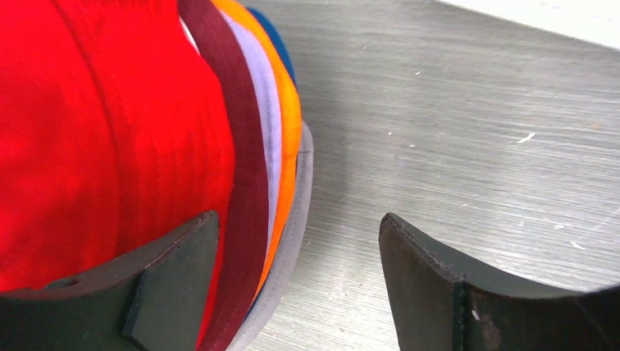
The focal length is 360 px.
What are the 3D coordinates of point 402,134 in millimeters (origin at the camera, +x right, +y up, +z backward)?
(80, 36, -308)

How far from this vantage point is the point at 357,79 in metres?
0.322

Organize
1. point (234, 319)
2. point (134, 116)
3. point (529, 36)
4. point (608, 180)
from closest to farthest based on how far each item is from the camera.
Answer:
point (134, 116) < point (234, 319) < point (608, 180) < point (529, 36)

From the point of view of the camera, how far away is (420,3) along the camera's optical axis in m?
0.315

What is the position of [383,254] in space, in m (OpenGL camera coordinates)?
(0.030, -0.032, -0.144)

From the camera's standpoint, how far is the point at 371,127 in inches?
12.41

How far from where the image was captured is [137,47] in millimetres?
132

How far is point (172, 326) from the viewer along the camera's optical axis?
99 millimetres

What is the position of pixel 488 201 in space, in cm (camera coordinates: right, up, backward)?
(14.4, -2.1, -28.8)

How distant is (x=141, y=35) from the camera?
135 millimetres

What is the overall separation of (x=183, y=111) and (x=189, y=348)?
8.8cm

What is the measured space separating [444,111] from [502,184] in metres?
0.076

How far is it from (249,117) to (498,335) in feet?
0.428

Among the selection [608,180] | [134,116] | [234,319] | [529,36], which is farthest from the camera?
[529,36]

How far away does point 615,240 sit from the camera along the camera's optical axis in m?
0.265

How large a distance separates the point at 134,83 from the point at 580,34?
1.072ft

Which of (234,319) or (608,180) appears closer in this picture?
(234,319)

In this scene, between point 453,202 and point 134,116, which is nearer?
point 134,116

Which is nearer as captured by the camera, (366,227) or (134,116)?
(134,116)

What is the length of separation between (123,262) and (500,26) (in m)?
0.329

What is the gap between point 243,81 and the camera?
16.3 cm

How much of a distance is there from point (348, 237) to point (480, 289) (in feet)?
0.800

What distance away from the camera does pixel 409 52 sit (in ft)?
1.029
